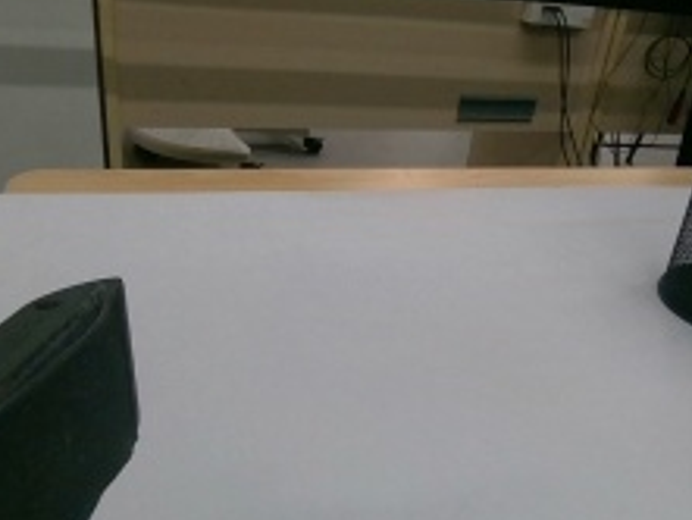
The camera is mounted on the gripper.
<question>Find the depth of the surface at 51,70. In centimetres, please. Roughly is fine.</question>
<answer>133 centimetres</answer>
<question>So how far away from us is the surface at 605,299 in this picture? In centimetres, please. Roughly is fine.</question>
<answer>38 centimetres</answer>
<question>Are the camera and the surface at 208,236 separated by more than 20 centimetres?</question>
<answer>yes</answer>
<question>How much more distant from the viewpoint is the surface at 505,67 than the surface at 61,151? In centimetres, please. Roughly is fine.</question>
<answer>21 centimetres</answer>
